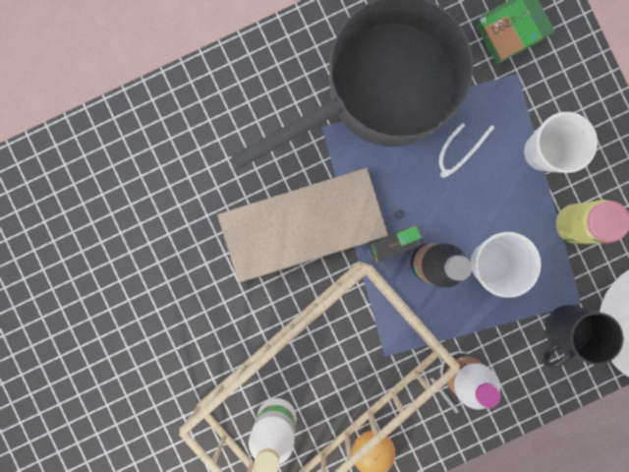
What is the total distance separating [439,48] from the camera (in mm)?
1118

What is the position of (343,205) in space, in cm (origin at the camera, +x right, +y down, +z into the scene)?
(4.3, -4.6, 108.6)

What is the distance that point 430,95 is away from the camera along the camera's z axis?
1.117 m

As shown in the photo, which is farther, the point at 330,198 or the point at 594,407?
the point at 594,407

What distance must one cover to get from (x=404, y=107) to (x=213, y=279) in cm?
39.6

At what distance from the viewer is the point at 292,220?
108.6 centimetres

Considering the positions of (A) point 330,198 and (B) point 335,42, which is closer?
(B) point 335,42

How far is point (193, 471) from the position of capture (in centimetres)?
111.8

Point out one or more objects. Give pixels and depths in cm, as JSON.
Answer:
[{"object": "box", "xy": [513, 28], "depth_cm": 109.4}, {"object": "bottle", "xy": [272, 435], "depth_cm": 95.0}]

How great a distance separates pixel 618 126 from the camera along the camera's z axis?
44.13 inches

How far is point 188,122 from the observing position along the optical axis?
1121mm

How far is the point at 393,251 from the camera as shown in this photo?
1.035 metres

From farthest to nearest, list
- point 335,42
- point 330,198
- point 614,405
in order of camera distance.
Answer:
1. point 614,405
2. point 330,198
3. point 335,42

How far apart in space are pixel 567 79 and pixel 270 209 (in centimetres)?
50.1

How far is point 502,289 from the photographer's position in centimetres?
105.7

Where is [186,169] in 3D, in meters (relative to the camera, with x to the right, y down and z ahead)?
(-0.198, -0.103, 1.121)

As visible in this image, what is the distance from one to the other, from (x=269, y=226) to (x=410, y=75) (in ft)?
1.046

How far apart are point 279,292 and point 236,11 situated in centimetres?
96.2
